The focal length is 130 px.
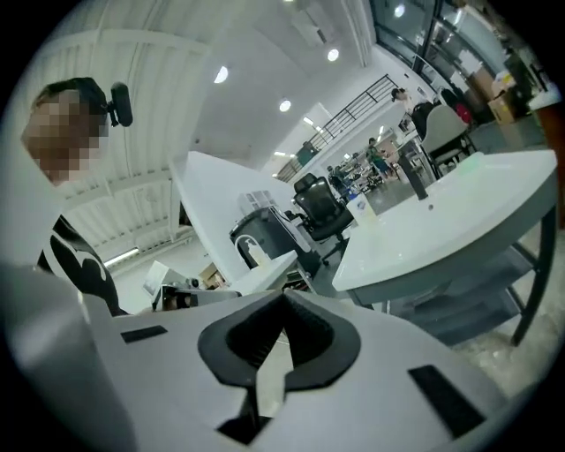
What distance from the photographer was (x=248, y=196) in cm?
304.7

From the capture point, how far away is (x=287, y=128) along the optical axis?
18.501ft

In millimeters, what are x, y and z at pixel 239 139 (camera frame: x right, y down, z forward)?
(-1941, -3673, 5045)

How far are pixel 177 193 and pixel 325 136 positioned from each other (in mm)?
6390

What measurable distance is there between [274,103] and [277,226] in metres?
5.485

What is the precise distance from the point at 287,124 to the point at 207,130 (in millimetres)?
3587

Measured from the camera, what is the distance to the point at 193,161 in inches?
105.87

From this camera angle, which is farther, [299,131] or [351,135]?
[299,131]

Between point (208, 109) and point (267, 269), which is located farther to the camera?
point (208, 109)

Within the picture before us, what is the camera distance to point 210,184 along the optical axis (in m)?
2.718

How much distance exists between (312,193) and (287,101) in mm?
5253

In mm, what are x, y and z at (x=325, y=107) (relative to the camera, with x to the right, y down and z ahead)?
(1890, -5416, 4811)

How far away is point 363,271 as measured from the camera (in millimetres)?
294

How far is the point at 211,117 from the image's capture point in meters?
3.592

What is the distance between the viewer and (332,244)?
2002mm

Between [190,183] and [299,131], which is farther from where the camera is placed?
[299,131]

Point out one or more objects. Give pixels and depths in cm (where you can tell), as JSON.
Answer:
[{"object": "black faucet", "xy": [412, 169]}, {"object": "white sink", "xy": [477, 206]}, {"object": "black office chair", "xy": [318, 206], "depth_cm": 173.0}]

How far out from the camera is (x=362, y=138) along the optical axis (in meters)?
4.536
